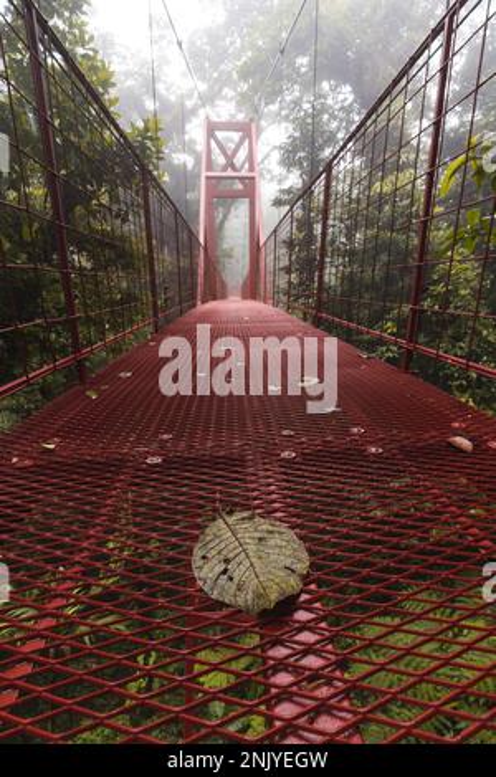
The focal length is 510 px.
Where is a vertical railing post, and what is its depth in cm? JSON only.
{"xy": [429, 190], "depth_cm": 156.6}
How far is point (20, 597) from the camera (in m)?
0.742
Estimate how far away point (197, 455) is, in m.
1.075
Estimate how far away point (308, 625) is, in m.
0.694
